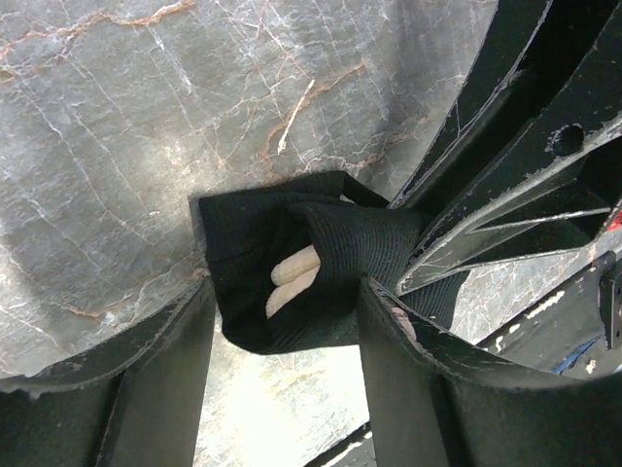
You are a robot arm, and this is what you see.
Side of the black underwear seen at [254, 233] the gripper is on (as seen in the image): right
Shifting the black underwear seen at [254, 233] onto where the white label seen at [293, 277] is means going, along the camera's axes, 1.5 centimeters right, 1.5 centimeters down and 1.2 centimeters back.
